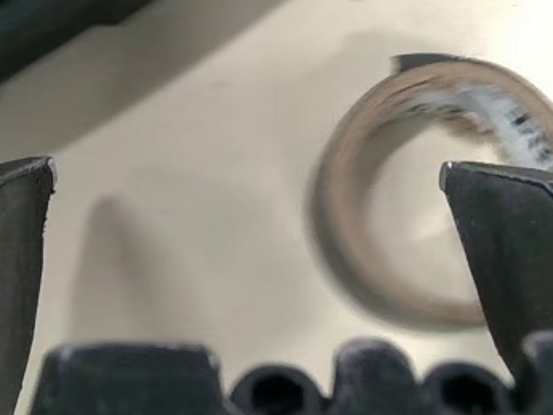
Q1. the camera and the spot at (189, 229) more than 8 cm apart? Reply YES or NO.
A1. YES.

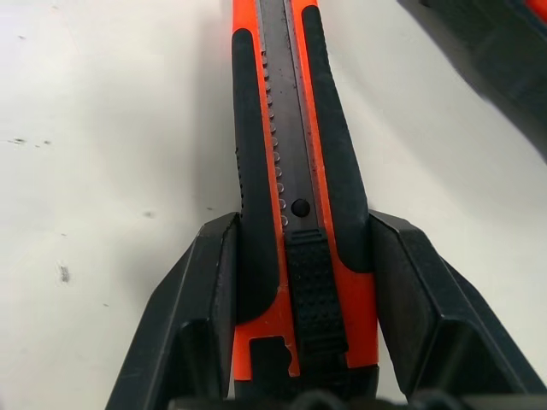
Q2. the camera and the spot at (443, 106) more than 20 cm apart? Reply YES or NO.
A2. NO.

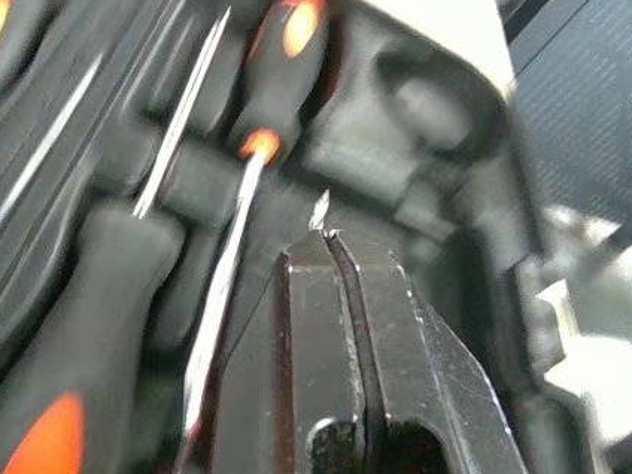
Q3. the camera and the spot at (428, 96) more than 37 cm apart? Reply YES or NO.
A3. NO.

